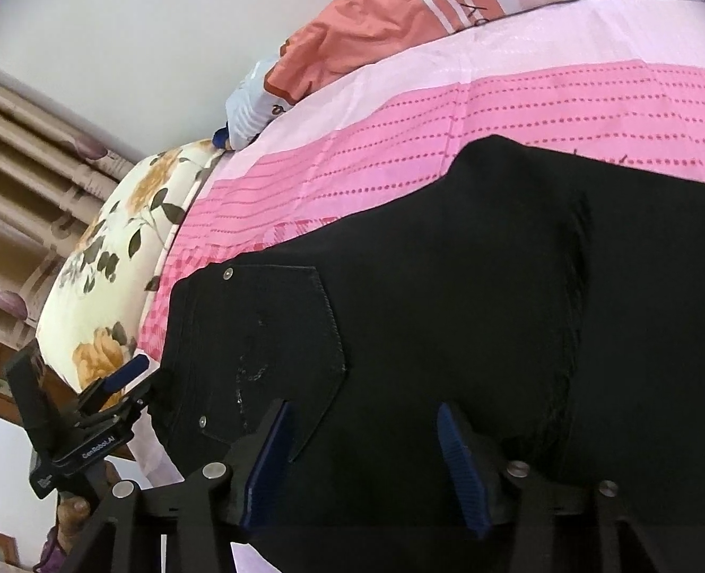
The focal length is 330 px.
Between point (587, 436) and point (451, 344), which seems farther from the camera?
point (451, 344)

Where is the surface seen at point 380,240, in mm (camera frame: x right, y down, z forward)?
(14, -24, 167)

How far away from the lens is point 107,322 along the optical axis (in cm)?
48.0

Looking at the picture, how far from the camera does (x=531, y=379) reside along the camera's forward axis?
10.0 centimetres

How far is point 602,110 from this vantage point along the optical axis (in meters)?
0.126

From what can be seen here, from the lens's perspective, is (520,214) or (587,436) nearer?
(587,436)

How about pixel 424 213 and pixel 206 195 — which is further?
pixel 206 195

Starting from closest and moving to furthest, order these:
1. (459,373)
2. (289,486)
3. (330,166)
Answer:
(459,373) → (289,486) → (330,166)

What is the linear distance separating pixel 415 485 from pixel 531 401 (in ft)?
0.185

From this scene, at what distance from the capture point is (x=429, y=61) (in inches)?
10.65

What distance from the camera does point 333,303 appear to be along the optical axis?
0.552 ft

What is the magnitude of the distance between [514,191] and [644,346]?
0.277 ft

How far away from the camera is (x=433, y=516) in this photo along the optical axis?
0.100 m

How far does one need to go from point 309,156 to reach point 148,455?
0.388 meters

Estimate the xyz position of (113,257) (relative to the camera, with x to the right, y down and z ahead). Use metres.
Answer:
(-0.478, -0.074, 0.526)

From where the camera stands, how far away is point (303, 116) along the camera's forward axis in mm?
396

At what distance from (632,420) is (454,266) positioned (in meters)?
0.095

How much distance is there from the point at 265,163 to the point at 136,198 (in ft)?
1.312

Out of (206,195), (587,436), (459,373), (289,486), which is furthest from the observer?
(206,195)

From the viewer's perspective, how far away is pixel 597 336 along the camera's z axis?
90 mm

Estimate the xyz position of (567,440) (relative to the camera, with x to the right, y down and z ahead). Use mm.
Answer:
(72, 49, 82)

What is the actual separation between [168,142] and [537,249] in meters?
1.019

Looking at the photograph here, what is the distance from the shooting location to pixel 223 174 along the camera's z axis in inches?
19.87
